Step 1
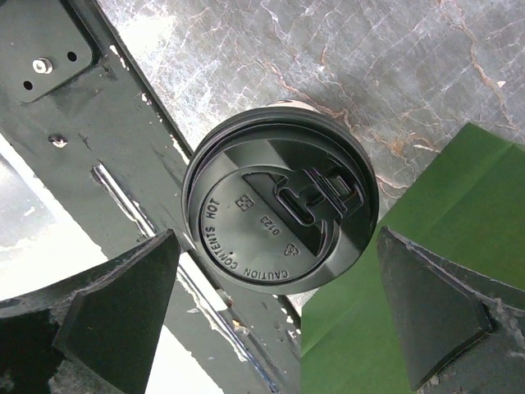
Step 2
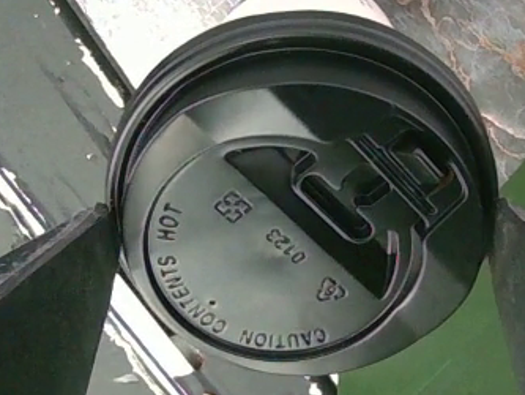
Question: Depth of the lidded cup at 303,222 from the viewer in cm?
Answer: approx. 14.1 cm

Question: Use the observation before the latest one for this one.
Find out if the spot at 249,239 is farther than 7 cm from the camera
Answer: yes

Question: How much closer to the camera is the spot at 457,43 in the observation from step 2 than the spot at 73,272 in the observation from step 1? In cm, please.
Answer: 8.2 cm

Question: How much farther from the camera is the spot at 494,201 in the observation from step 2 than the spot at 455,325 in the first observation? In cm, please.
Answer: 6.2 cm

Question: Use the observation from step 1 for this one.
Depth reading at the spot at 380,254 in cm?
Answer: approx. 14.2 cm

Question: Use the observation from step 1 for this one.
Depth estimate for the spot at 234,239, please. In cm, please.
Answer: approx. 15.8 cm

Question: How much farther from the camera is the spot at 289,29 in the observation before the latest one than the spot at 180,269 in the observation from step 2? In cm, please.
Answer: 7.8 cm

